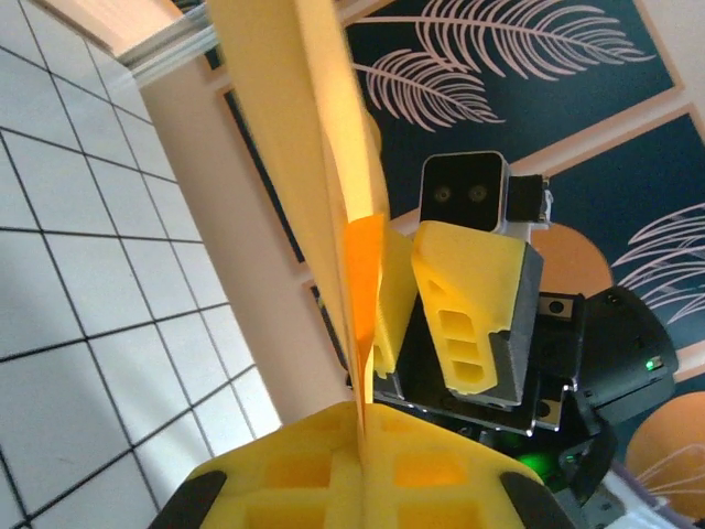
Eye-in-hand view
Input: If I'm looking through this camera, how far away is point <120, 278>? [m] Digits only.
Output: 0.44
Input: Can you tell how far point <435, 126> is from the camera? [m] Digits only.
Output: 0.68
Input: How far off is point <34, 175> from whoever took this picture? [m] Digits only.
Output: 0.39
Input: Is point <590, 99> or point <45, 105> the nearer one?
Output: point <45, 105>
Input: Tell me whether point <390, 432> is closer to the camera than point <498, 146>. Yes or no?
Output: yes
